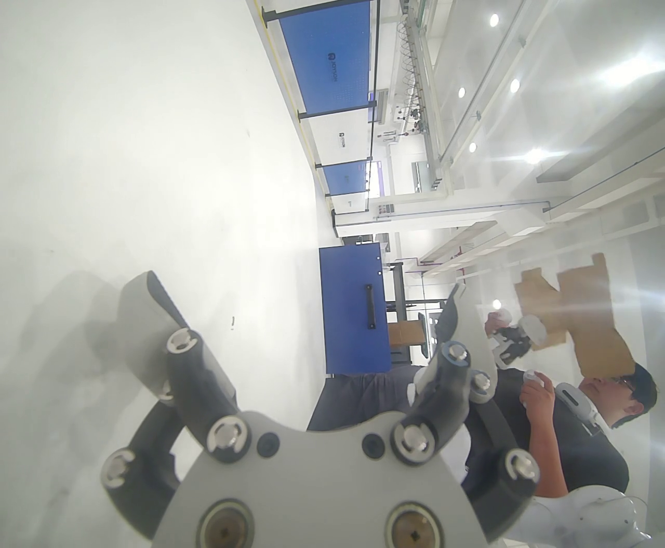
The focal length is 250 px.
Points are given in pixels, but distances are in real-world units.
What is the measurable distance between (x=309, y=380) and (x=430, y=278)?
7.694 meters

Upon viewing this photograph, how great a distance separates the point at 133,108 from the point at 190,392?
0.148 m

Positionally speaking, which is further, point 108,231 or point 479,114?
point 479,114

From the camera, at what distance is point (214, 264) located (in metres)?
0.194

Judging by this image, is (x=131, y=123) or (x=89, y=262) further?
(x=131, y=123)

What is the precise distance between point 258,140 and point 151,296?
28.8 cm

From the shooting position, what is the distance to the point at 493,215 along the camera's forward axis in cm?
548.4

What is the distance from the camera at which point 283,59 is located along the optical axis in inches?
108.61

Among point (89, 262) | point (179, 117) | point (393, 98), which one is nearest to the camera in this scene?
point (89, 262)

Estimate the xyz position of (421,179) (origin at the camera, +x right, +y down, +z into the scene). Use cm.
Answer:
(245.8, -235.7, 614.4)

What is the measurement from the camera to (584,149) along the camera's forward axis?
3.719m

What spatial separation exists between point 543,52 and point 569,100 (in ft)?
2.789

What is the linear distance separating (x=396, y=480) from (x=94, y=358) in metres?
0.120

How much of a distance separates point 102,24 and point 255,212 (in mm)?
192

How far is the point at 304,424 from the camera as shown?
0.420 metres

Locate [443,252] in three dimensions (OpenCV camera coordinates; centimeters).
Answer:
(354.9, -60.9, 725.0)

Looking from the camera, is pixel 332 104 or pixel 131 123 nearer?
pixel 131 123

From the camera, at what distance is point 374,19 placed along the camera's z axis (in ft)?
7.995

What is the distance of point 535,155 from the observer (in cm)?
432.6

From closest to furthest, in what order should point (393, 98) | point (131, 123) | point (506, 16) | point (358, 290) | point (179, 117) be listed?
point (131, 123)
point (179, 117)
point (358, 290)
point (506, 16)
point (393, 98)

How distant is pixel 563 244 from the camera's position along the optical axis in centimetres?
468.4

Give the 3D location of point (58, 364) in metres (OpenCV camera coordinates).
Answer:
(-0.097, 0.033, 0.084)

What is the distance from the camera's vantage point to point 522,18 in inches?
118.49
